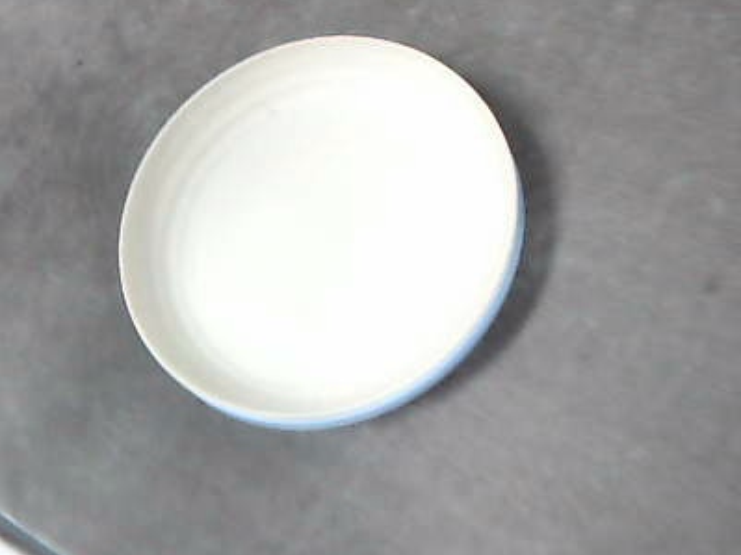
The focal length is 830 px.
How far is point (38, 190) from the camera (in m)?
0.502
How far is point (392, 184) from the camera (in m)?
0.423
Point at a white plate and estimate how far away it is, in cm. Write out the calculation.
Pixel: (316, 221)
Edges: (174, 380), (468, 86)
Size in the image = sqrt((468 - 174)^2 + (380 - 86)^2) = 416 px
Actual size ≈ 20.0 cm
Depth = focal length * actual size / size in the image = 830 * 20.0 / 416 = 39.9 cm
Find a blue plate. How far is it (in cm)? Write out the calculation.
Pixel: (485, 316)
Edges: (176, 379), (470, 85)
Size in the image = sqrt((470 - 176)^2 + (379 - 85)^2) = 416 px
Actual size ≈ 20.0 cm
Depth = focal length * actual size / size in the image = 830 * 20.0 / 416 = 39.9 cm
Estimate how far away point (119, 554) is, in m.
0.417
